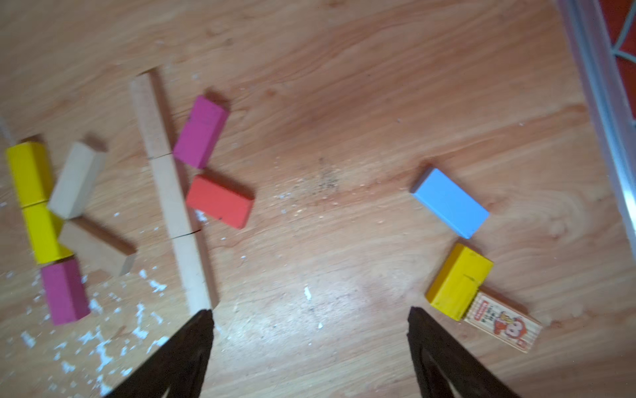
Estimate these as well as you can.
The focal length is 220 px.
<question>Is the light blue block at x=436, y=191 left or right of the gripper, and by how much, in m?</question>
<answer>Something like 0.110 m to the right.</answer>
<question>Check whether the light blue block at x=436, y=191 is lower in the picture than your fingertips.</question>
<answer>No.</answer>
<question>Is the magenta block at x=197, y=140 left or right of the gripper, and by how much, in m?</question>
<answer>Something like 0.113 m to the left.</answer>
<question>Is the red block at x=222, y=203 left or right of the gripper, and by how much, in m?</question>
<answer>Something like 0.089 m to the left.</answer>
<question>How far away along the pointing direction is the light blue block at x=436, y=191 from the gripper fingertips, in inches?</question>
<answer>About 4.6 in, forward only.</answer>
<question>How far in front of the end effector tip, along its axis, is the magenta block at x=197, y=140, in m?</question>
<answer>About 0.152 m along the axis.</answer>
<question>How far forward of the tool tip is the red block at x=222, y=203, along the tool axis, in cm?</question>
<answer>Something like 12.7 cm.</answer>
